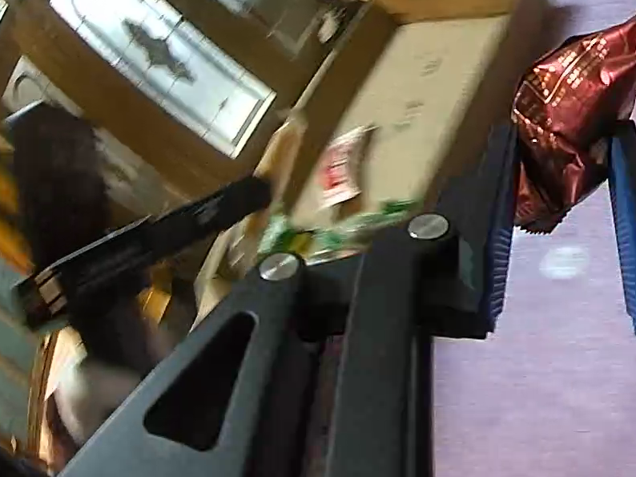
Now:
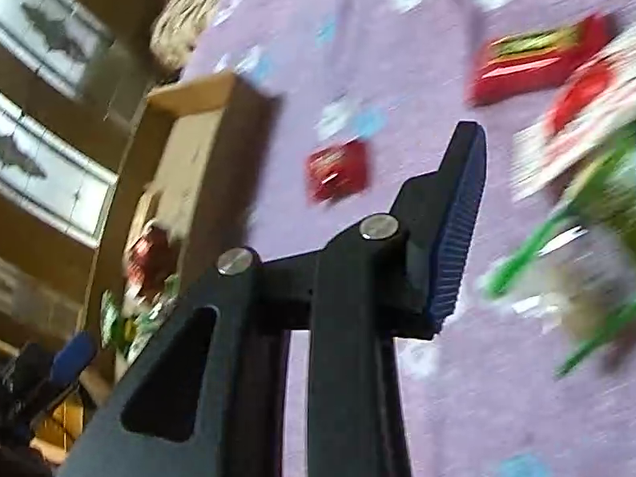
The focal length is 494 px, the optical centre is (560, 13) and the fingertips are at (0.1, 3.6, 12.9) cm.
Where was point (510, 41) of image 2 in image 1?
out of view
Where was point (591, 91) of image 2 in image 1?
out of view
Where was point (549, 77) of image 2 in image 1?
out of view
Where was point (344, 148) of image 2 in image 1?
out of view
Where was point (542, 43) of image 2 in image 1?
out of view
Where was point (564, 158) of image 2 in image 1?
out of view
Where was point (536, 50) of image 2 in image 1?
out of view
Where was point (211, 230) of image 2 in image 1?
[478, 142]
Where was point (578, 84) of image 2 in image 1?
out of view
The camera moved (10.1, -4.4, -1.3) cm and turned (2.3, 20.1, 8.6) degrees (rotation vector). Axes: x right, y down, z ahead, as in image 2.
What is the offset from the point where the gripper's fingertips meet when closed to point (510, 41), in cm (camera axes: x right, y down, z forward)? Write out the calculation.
Match in image 1: out of view, so can't triangulate
Estimated depth ≈ 21.2 cm
Right of the camera = (x − centre x) × depth ÷ focal length = (510 − 560) × 21.2 ÷ 494 = -2.1 cm
Down from the camera = (y − centre y) × depth ÷ focal length = (41 − 13) × 21.2 ÷ 494 = 1.2 cm
From the fingertips = (right, down, depth) − fingertips = (-2.1, 1.2, 21.2) − (0.1, 3.6, 12.9) = (-2.2, -2.4, 8.3) cm
Would the fingertips close on that exact spot? no
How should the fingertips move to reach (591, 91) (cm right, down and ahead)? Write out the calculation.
Match in image 1: out of view, so can't triangulate
Estimated depth ≈ 17.0 cm
Right of the camera = (x − centre x) × depth ÷ focal length = (591 − 560) × 17.0 ÷ 494 = 1.1 cm
Down from the camera = (y − centre y) × depth ÷ focal length = (91 − 13) × 17.0 ÷ 494 = 2.7 cm
From the fingertips = (right, down, depth) − fingertips = (1.1, 2.7, 17.0) − (0.1, 3.6, 12.9) = (1.0, -0.9, 4.1) cm
Would the fingertips close on that exact spot? no
